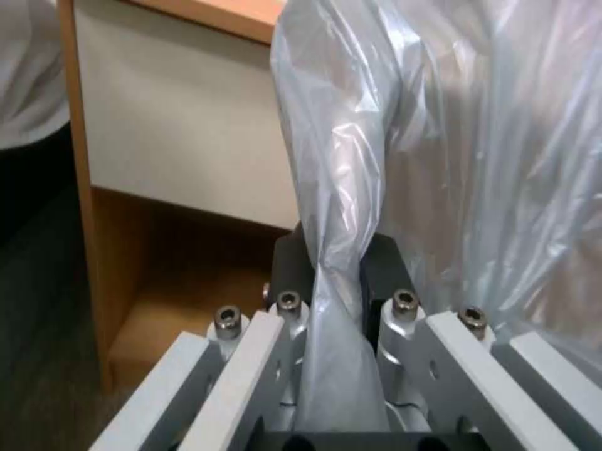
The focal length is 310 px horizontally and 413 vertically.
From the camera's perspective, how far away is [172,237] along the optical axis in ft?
2.071

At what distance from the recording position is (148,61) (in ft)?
0.917

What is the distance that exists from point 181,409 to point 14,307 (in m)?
0.522

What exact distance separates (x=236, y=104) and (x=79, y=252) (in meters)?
0.474

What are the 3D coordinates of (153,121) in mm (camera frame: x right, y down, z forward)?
(-147, -76, 301)

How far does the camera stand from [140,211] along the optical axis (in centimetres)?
47.5

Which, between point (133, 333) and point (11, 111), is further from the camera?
point (133, 333)

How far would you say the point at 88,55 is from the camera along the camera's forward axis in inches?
10.85

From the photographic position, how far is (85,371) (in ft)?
1.560

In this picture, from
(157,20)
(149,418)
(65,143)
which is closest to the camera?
(149,418)

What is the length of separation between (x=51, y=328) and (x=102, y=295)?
0.207 meters

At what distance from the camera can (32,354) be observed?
472 millimetres

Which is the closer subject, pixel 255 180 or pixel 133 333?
pixel 255 180

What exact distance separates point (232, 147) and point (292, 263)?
22.5 centimetres

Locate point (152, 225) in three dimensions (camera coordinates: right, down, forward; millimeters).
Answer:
(-267, 1, 545)

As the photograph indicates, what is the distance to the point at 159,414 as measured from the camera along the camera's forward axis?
0.066 meters

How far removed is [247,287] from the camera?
1.947 ft
